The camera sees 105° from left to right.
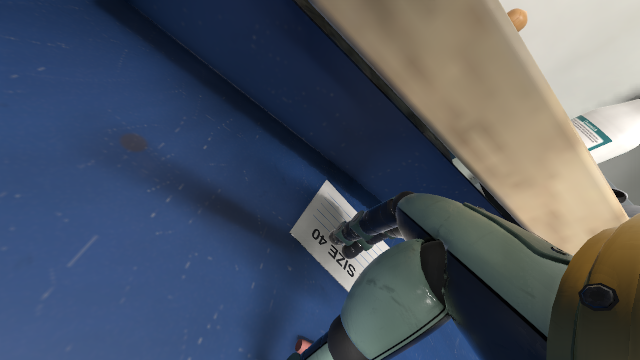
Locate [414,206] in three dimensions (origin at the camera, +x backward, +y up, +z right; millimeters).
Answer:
(-96, -10, 36)

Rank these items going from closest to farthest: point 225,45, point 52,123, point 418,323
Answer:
point 418,323
point 52,123
point 225,45

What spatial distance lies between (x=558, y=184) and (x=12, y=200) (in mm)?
223

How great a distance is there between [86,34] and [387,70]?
183 mm

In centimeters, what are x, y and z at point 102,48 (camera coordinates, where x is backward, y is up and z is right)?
(-15.3, 8.1, -13.3)

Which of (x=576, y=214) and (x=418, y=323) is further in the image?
(x=576, y=214)

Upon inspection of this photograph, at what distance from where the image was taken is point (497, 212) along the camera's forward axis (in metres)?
0.276

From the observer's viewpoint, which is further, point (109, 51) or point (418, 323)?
point (109, 51)

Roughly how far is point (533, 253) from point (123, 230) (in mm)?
149

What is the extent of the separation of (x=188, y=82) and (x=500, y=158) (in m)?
0.201

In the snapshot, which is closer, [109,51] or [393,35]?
[393,35]

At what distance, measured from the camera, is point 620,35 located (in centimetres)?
58.8

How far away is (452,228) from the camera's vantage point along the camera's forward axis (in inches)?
2.86

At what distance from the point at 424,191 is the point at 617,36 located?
75.8 centimetres

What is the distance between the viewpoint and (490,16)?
73 mm

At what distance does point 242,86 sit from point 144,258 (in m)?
0.157

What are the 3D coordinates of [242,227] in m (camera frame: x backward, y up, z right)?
(-0.155, -0.029, -0.048)

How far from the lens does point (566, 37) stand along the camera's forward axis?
0.605 meters

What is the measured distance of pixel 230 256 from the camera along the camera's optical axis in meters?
0.141

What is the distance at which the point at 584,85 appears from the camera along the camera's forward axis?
66.9 centimetres

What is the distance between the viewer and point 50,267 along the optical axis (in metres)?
0.094

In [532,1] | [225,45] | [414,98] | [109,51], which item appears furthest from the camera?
[532,1]

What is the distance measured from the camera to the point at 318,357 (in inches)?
3.35
